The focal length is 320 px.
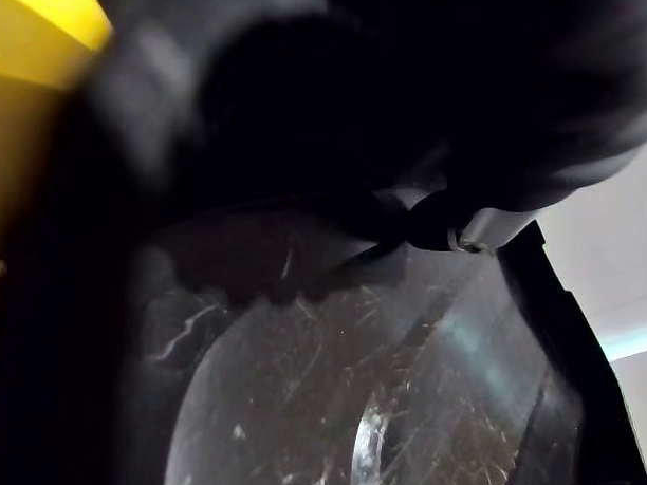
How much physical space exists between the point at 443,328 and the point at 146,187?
115mm

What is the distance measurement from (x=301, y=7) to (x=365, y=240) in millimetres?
70

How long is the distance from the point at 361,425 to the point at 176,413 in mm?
48

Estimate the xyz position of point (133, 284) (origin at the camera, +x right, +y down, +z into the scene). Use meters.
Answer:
(-0.041, 0.009, 0.071)

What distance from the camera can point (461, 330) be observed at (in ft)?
0.449

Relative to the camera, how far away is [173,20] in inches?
2.38

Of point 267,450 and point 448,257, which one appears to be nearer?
point 267,450

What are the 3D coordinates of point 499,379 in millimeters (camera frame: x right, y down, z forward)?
(84, 66, 148)

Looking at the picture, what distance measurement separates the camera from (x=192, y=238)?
0.278 feet

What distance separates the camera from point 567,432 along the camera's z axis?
156 millimetres

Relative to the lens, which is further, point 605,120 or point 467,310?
point 467,310

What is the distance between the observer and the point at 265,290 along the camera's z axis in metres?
0.087

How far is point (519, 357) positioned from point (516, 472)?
52 millimetres

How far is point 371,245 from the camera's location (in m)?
0.117

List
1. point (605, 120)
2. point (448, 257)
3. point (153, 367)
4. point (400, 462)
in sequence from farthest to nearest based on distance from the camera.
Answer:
point (448, 257)
point (400, 462)
point (153, 367)
point (605, 120)

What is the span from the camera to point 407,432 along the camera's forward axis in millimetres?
97

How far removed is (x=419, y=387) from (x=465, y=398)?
0.033 metres

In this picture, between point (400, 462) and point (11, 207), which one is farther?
point (400, 462)

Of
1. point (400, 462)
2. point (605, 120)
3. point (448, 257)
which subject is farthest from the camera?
point (448, 257)

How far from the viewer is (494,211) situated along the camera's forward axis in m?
0.086

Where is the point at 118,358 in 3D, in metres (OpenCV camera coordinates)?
(-0.040, 0.023, 0.063)

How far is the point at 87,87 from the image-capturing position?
0.059 meters

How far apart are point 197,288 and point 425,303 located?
0.083 metres
